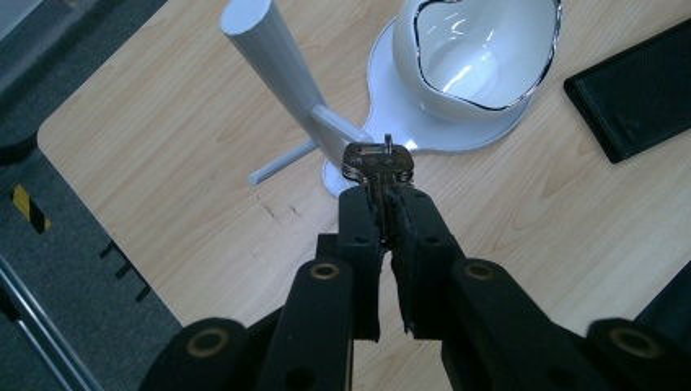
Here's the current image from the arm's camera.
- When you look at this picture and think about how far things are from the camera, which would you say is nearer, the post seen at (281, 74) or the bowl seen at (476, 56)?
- The post.
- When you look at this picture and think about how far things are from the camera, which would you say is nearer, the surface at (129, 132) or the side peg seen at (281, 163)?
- The side peg seen at (281, 163).
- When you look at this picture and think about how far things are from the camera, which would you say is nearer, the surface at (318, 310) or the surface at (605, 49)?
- The surface at (318, 310).
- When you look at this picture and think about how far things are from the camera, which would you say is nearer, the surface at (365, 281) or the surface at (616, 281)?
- The surface at (365, 281).
